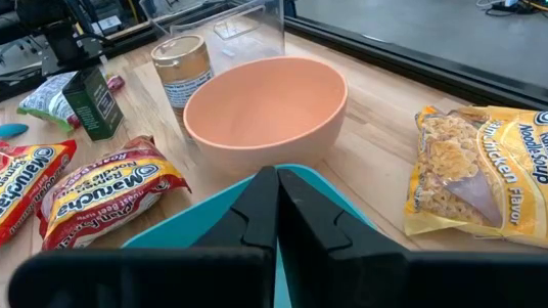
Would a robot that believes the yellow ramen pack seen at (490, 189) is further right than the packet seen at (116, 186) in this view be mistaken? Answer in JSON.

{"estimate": "no"}

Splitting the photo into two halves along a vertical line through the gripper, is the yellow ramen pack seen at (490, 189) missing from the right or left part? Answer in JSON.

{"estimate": "left"}

